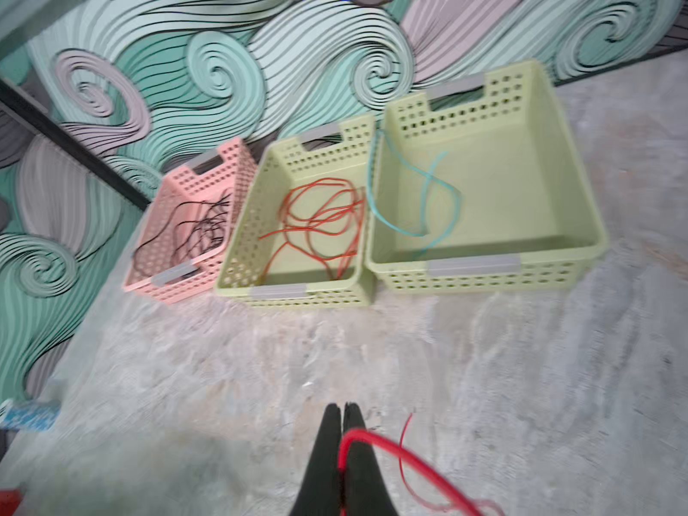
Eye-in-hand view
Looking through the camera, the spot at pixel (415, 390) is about 31.3 cm away.
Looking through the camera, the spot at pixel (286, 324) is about 41.9 cm away.
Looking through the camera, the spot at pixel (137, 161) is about 72.8 cm away.
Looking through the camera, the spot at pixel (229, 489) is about 33.3 cm away.
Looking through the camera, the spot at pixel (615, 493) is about 22.6 cm away.
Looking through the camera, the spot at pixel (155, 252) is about 55.2 cm away.
